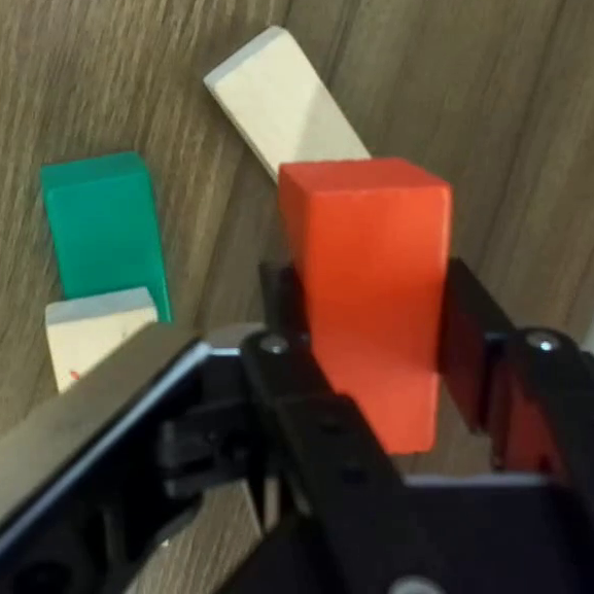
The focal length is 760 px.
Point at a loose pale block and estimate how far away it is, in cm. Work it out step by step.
Position in the image: (285, 95)
Edges: (244, 140), (326, 87)
Apparent size = √((326 - 244)² + (140 - 87)²) = 98 px
True size ≈ 3.0 cm
Distance from the camera = focal length · true size / apparent size = 760 · 3.0 / 98 = 23.3 cm
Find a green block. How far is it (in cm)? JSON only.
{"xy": [105, 228], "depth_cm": 20.7}
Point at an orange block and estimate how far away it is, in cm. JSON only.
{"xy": [378, 235], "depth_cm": 15.4}
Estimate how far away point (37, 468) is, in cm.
9.5
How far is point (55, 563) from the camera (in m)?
0.092
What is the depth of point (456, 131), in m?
0.262
